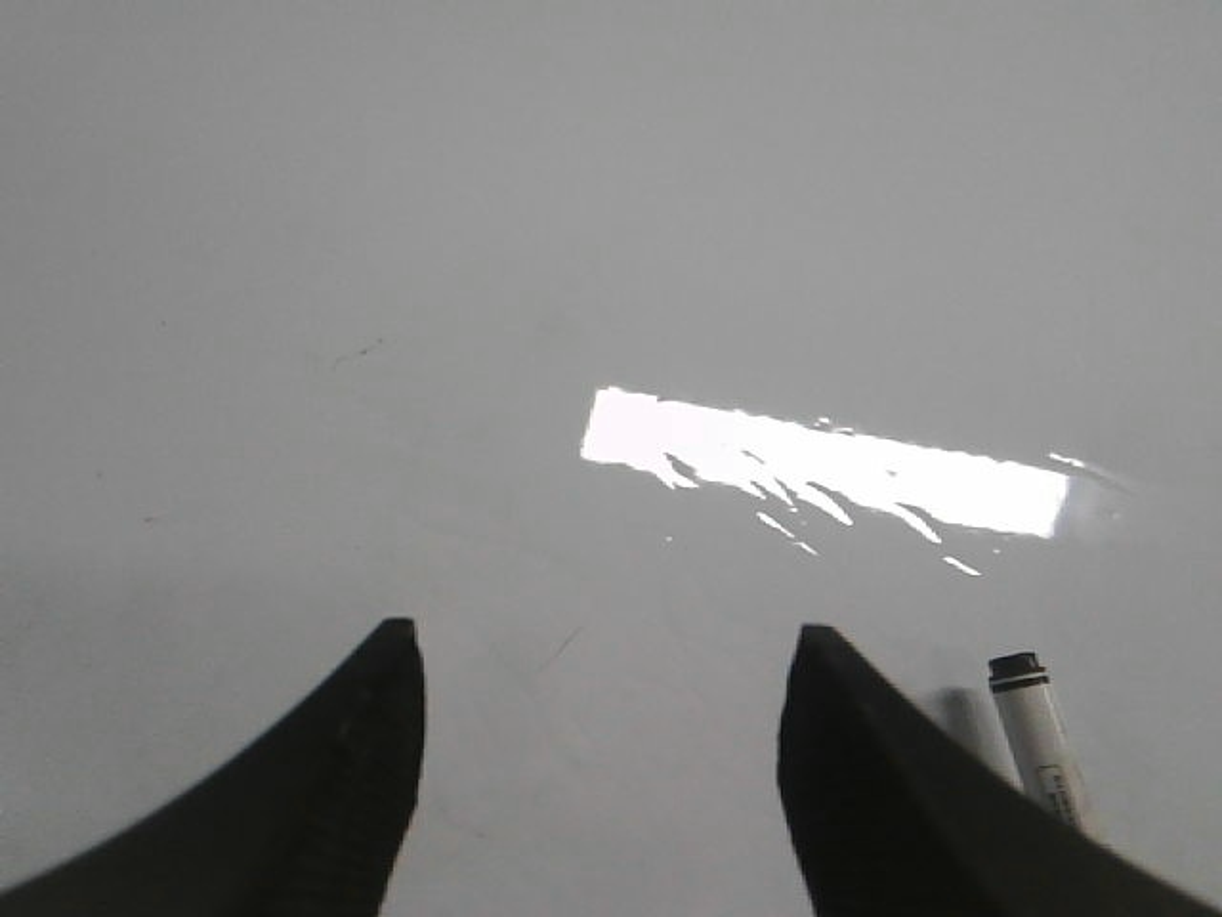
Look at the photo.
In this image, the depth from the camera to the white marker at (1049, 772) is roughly 247mm.
